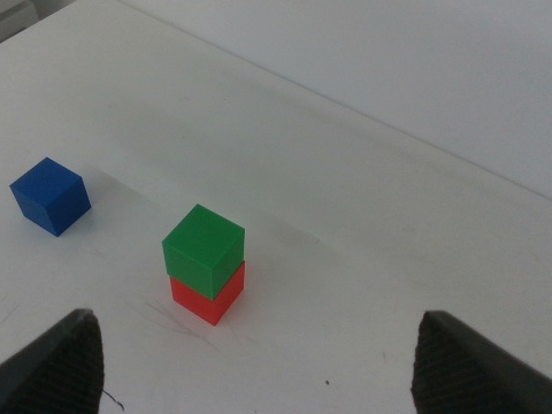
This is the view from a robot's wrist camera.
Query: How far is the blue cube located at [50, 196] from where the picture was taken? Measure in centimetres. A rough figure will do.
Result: 51cm
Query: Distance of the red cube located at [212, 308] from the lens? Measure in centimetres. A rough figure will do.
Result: 46cm
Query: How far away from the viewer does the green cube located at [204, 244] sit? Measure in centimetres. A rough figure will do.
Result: 42cm
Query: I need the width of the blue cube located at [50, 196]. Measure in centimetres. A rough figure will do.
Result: 7cm
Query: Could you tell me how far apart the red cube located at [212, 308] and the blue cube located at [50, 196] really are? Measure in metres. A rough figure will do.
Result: 0.20m
